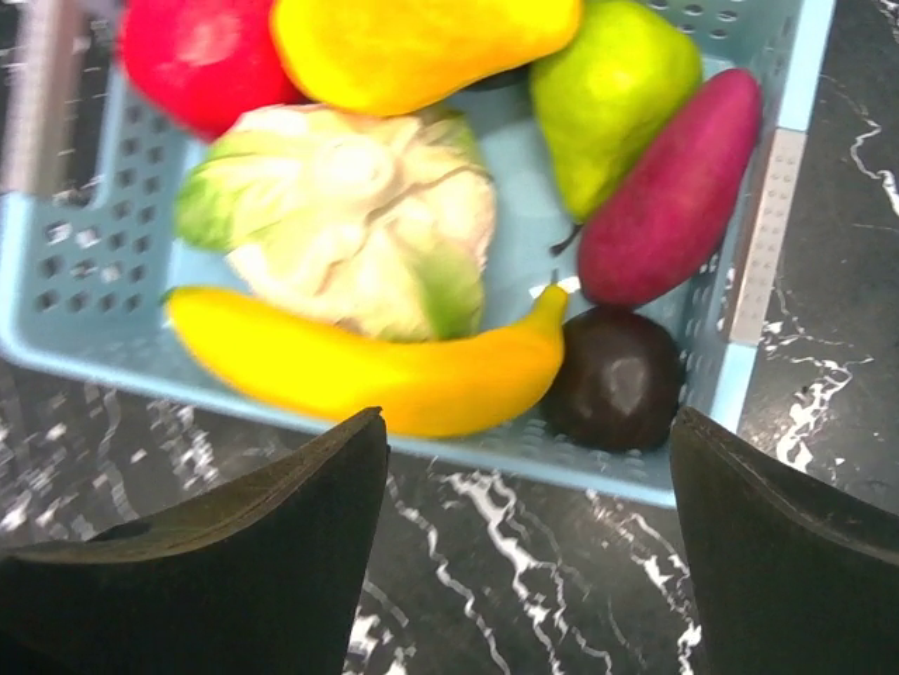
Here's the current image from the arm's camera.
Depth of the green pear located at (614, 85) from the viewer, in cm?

23.3 centimeters

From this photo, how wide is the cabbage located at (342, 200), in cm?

8.6 centimeters

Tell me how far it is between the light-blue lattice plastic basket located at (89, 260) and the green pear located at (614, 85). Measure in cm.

24.2 centimeters

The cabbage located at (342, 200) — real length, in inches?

5.1 inches

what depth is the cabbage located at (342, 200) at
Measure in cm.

22.4 centimeters

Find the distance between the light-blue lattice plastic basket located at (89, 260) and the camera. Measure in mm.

271 millimeters

